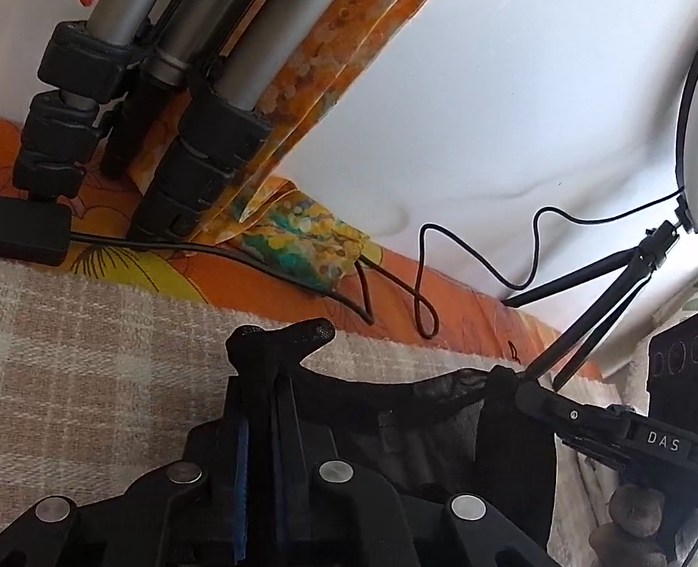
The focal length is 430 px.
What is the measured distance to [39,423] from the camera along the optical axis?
8.1 cm

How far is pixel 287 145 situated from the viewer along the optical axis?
0.463ft

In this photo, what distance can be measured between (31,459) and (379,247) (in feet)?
0.75

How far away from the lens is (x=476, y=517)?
0.222ft

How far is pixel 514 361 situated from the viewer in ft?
1.09

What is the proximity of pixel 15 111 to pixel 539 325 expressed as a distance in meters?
0.52

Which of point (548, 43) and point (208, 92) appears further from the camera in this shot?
point (548, 43)

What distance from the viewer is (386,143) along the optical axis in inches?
8.07

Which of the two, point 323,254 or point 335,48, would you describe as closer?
point 335,48

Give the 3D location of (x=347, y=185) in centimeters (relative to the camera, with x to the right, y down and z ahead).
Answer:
(0.0, -5.1, 22.2)

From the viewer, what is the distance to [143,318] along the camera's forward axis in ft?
0.41

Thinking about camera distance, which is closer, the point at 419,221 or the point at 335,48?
the point at 335,48

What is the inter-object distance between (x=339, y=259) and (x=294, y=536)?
14.3 cm

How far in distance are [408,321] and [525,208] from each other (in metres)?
0.12

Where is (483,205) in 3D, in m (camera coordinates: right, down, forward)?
(0.090, -0.049, 0.267)

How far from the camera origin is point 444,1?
15.2 cm

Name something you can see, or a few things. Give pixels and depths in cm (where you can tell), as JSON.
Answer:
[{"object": "small black sheer garment", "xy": [413, 428]}, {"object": "folded tripod", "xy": [143, 96], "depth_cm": 12.8}]

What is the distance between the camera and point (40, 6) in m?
0.10
